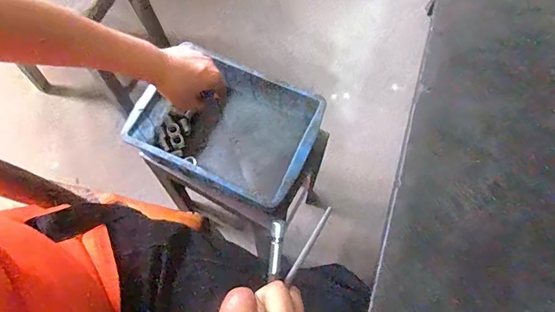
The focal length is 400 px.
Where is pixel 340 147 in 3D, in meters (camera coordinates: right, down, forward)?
(0.157, -0.021, 1.005)

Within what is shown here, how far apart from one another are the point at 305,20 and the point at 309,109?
74.0 centimetres

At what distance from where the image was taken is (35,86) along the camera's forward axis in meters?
1.062

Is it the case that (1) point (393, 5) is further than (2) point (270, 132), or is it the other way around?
(1) point (393, 5)

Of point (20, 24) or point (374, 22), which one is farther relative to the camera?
point (374, 22)

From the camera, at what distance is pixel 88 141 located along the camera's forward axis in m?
1.042

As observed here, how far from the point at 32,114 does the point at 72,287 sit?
84.6 centimetres

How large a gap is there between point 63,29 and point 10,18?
1.75 inches

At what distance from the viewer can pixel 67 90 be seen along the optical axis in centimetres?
108.7

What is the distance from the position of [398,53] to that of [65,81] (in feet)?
2.928

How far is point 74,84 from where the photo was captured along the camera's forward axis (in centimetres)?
108.7

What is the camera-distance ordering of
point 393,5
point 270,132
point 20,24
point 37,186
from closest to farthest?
point 20,24 < point 37,186 < point 270,132 < point 393,5

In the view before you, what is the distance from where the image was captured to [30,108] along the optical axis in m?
1.051

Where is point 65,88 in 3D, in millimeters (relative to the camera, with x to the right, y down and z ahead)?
(-575, -182, 1085)

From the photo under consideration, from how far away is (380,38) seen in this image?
110.7cm

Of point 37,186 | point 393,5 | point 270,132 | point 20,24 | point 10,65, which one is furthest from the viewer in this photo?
point 393,5

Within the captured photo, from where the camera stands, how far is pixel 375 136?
0.976 meters

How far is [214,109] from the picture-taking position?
641 mm

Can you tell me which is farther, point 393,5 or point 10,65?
point 393,5

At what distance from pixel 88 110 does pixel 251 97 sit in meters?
0.640

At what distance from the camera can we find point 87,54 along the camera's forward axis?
1.368 feet

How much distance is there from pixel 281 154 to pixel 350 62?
0.591 metres

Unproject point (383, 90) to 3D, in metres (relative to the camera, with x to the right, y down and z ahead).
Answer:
(0.272, -0.167, 1.031)
